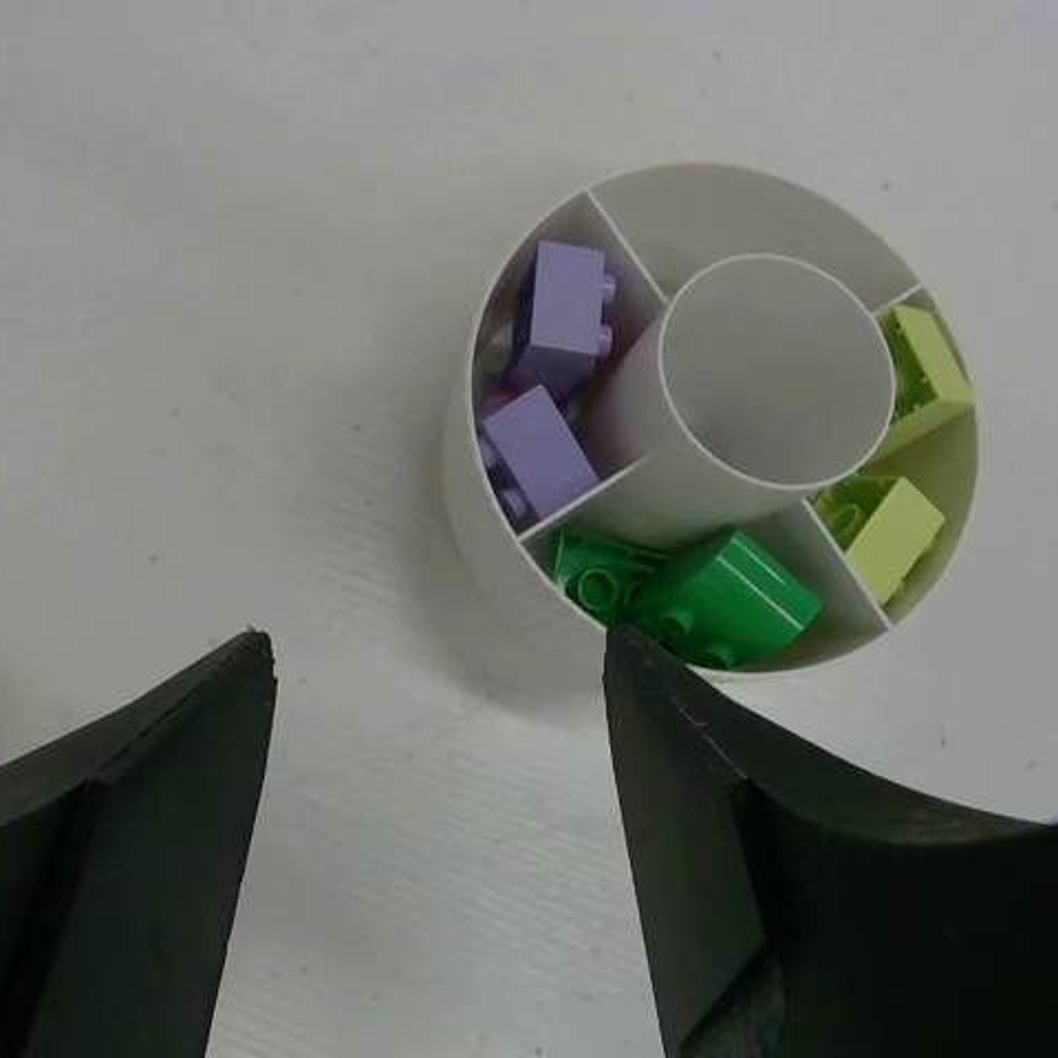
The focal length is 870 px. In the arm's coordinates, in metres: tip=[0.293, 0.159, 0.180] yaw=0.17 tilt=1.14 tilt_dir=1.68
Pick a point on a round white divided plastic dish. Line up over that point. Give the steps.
Round white divided plastic dish: at (737, 265)
Where the gripper would land: (391, 710)
Error right in the image ≈ 0.078 m
Error up in the image ≈ 0.101 m
Image right, in the arm's axes = (cos(yaw), sin(yaw)) = (cos(0.17), sin(0.17)) = (0.986, 0.169)
Image up, in the arm's axes = (-sin(yaw), cos(yaw)) = (-0.169, 0.986)
Move = error right × image right + error up × image up = 0.078 × (0.986, 0.169) + 0.101 × (-0.169, 0.986) = (0.060, 0.113) m
Target = tip + move = (0.293, 0.159) + (0.060, 0.113) = (0.353, 0.272) m
Length of the move = √(0.060² + 0.113²) = 0.128 m
Lined up already (within 0.02 m)? 0.128 ≥ 0.02, so no
